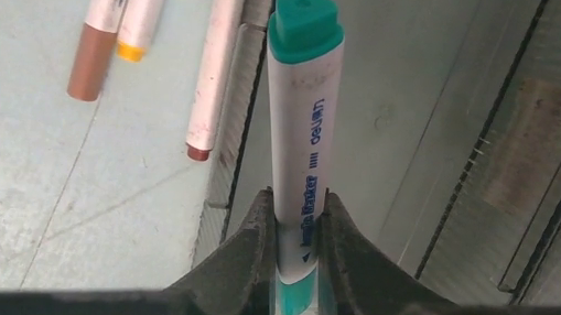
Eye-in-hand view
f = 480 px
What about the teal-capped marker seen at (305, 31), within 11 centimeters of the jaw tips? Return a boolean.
True
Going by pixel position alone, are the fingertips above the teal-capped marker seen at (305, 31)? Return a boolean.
False
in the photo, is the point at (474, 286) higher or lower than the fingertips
Lower
